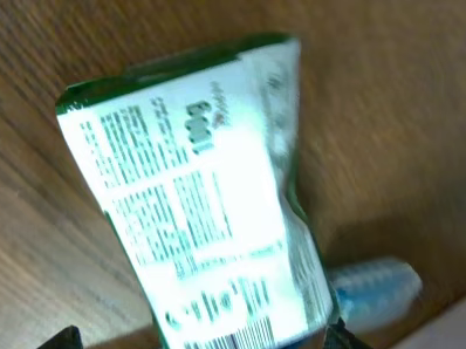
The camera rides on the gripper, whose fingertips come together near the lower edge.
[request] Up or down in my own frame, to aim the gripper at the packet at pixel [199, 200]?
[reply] Up
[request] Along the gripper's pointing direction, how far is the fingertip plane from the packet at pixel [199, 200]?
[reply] Around 1.0cm
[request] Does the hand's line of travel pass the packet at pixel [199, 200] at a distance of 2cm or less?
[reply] No
